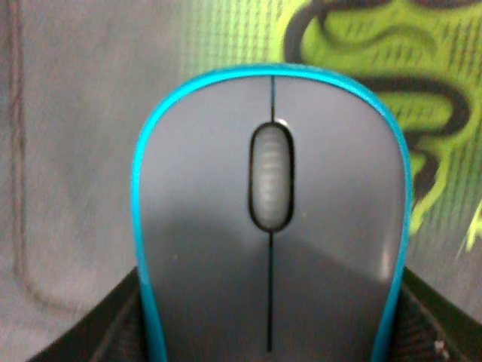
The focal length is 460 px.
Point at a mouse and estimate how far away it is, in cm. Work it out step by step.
Pixel: (272, 186)
Endpoints: (132, 213), (409, 213)
Size in the image = 409 - 132 = 277 px
Real size: about 5.4 cm
Distance from the camera = focal length * real size / size in the image = 460 * 5.4 / 277 = 9.0 cm
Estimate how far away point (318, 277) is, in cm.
8.8
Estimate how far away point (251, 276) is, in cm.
8.8
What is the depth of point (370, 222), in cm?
8.8
